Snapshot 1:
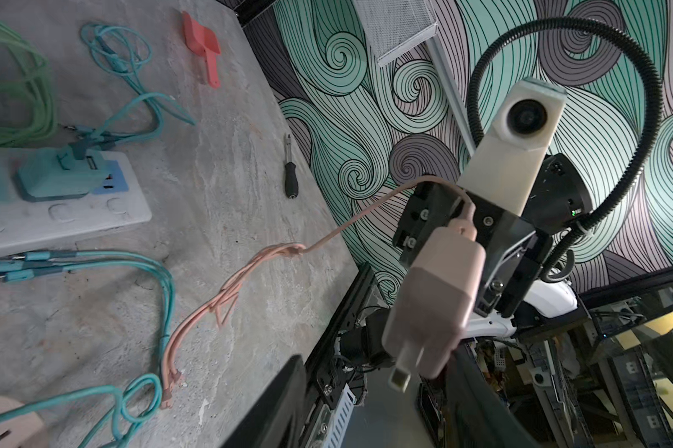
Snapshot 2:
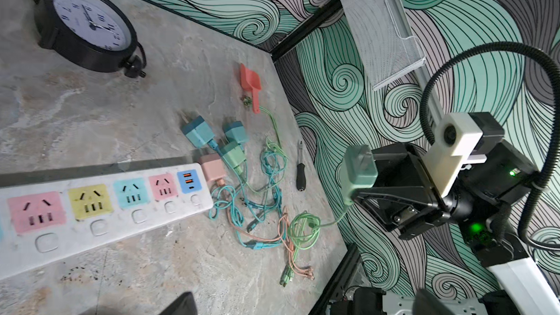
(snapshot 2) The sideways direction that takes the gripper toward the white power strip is left.
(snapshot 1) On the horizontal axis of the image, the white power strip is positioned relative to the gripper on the left.
